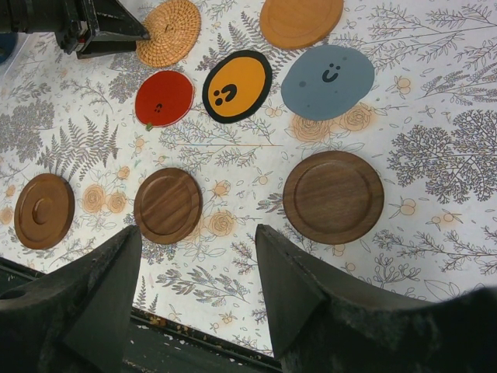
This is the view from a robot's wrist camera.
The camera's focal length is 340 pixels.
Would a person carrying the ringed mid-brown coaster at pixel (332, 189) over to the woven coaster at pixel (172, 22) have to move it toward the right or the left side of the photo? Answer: left
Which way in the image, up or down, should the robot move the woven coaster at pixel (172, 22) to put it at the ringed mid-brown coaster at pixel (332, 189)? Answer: down
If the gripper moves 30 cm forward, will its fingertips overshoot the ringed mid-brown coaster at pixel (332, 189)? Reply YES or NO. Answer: YES
